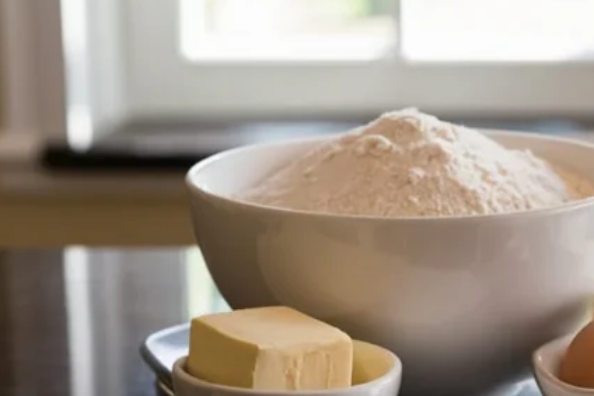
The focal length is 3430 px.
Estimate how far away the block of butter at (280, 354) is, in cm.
122.3
